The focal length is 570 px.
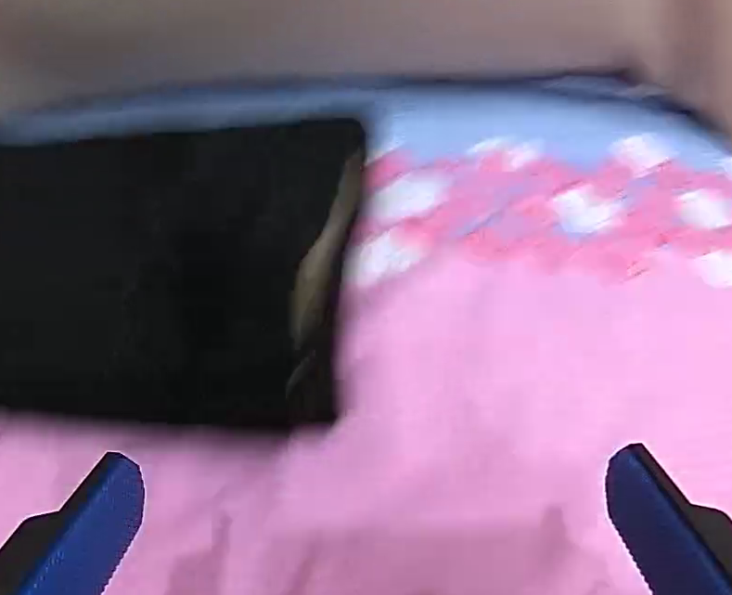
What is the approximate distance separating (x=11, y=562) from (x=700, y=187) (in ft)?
1.013

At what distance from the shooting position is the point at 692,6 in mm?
281

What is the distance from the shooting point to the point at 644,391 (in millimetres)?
161

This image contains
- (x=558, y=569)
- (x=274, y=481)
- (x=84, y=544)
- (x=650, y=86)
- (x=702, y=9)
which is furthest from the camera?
(x=650, y=86)

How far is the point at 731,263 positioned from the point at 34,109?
1.659 ft

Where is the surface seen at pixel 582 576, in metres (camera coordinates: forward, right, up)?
(0.117, 0.051, -0.067)

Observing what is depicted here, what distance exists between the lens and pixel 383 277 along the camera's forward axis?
0.208 m

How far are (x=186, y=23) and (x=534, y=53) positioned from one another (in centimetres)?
23.3

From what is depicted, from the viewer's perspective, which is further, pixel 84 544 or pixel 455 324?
pixel 455 324

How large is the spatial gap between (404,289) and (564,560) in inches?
4.32

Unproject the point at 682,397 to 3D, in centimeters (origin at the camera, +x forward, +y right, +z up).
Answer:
(15.7, 9.8, -3.2)

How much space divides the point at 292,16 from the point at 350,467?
11.53 inches

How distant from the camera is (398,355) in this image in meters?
0.177

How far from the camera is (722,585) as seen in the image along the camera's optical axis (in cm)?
6.0

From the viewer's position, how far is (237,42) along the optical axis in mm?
353

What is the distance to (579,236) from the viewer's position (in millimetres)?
226

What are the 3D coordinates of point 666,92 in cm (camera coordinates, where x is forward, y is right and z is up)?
(35.0, 21.5, 14.6)

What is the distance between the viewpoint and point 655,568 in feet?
0.263

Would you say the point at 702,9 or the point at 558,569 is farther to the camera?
the point at 702,9

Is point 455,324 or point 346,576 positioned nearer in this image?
point 346,576

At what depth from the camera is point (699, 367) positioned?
0.167 metres

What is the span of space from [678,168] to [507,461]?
211 millimetres

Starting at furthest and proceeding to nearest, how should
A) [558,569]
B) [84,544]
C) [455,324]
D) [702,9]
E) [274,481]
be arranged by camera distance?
[702,9] > [455,324] > [274,481] > [558,569] > [84,544]
